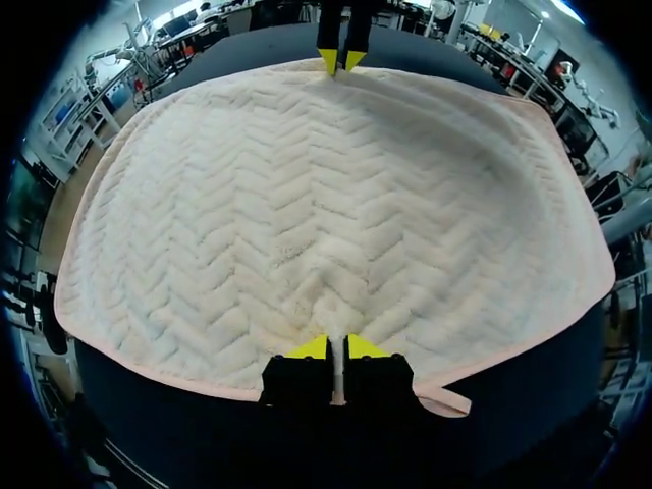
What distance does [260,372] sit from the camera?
0.316 ft

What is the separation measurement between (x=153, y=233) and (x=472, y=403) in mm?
239

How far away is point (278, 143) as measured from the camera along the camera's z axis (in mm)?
137

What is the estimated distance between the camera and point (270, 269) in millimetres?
110

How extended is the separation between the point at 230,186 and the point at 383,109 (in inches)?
5.51

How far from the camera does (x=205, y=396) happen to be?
8.6 cm

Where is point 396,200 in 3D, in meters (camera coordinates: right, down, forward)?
(0.039, -0.032, 0.127)

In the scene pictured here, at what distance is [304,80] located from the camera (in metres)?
0.17

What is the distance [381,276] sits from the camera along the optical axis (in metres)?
0.11

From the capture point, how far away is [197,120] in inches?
5.86

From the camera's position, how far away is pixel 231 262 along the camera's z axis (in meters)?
0.11

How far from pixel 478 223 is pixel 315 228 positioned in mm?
111

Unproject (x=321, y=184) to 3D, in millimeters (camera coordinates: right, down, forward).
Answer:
(-8, -41, 127)

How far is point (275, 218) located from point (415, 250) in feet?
0.27

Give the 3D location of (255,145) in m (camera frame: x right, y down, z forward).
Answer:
(-0.058, -0.078, 0.137)

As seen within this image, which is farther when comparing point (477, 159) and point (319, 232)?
point (477, 159)

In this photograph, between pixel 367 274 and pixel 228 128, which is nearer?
pixel 367 274

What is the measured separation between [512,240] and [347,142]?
0.15m

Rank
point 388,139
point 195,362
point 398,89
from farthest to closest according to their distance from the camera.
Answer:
1. point 398,89
2. point 388,139
3. point 195,362

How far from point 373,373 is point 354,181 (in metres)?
0.11

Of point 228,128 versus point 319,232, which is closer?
point 319,232

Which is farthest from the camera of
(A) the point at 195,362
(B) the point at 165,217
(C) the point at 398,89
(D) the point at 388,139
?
(C) the point at 398,89

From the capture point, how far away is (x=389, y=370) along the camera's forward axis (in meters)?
0.08
